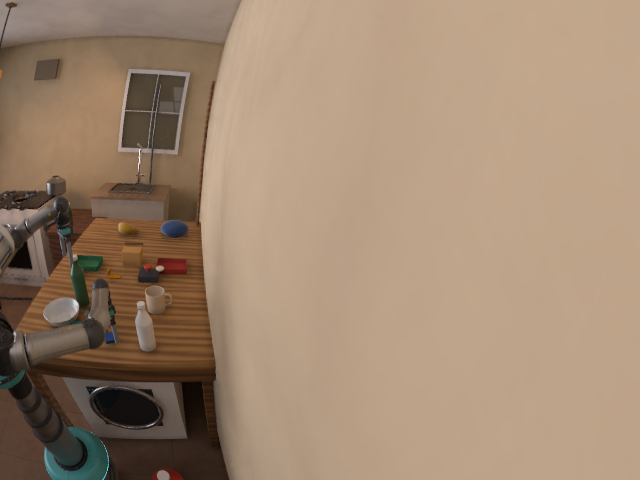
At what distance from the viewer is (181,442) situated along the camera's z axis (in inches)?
49.53

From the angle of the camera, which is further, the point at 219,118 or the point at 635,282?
the point at 219,118

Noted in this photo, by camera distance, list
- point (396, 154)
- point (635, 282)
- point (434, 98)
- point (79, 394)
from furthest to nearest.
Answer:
point (79, 394), point (396, 154), point (434, 98), point (635, 282)

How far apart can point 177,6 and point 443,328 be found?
2.627 metres

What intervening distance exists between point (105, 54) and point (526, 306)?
12.471ft

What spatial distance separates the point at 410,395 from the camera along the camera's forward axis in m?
0.106

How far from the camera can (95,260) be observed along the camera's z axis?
1.354m

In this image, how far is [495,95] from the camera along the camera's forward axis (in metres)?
0.074

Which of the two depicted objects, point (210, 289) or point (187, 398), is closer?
point (210, 289)

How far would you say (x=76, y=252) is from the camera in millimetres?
1363

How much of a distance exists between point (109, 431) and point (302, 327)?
5.964 ft

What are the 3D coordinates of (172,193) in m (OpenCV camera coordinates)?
(-1.785, -0.563, 3.071)

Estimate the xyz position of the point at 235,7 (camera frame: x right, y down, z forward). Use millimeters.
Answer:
(-646, -1778, 1579)

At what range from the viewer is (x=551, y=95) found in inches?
2.19

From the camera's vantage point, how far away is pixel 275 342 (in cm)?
27.7

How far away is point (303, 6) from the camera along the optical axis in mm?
250

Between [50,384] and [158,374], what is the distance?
1377 millimetres

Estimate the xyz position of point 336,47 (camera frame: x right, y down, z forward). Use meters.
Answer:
(0.012, -0.143, 0.177)

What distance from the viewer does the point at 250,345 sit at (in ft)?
1.273

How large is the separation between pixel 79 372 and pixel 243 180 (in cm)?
110.1

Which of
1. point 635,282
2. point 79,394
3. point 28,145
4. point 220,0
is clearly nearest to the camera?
point 635,282

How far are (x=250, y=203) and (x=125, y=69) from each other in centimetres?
333.6
